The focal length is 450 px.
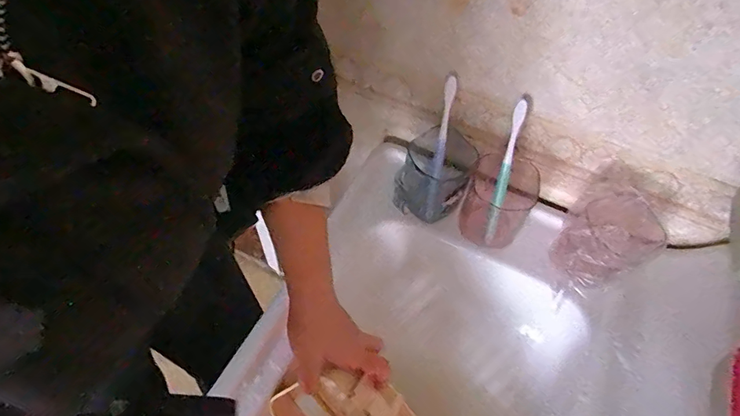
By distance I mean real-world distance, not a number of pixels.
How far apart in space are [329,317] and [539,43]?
35.1 cm

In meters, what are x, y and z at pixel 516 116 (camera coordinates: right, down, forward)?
(0.168, -0.105, 0.510)

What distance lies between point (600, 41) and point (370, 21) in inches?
10.16

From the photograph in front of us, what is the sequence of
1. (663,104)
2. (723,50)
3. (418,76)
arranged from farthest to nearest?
(418,76) → (663,104) → (723,50)

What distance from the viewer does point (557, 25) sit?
17.16 inches

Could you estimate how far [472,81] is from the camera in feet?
1.757

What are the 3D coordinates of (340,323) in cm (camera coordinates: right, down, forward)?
(-2.9, 11.4, 43.8)

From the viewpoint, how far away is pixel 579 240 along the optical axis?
18.71 inches

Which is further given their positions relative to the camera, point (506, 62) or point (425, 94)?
point (425, 94)

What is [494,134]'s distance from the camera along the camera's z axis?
572 millimetres

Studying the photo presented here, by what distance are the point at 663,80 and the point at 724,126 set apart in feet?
0.255

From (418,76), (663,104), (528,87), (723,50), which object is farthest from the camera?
(418,76)

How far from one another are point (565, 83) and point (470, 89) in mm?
109

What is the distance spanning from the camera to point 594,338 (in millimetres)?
520

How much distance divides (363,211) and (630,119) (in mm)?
322

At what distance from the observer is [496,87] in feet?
1.725

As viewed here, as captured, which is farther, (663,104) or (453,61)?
(453,61)

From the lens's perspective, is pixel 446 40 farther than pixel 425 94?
No

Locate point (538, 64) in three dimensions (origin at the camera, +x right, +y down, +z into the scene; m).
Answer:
(0.181, -0.154, 0.479)

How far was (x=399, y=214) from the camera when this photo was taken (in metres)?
0.588

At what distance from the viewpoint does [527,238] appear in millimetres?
585

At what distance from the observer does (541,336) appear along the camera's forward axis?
53.6 cm

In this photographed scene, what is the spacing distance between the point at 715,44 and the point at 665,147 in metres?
0.121
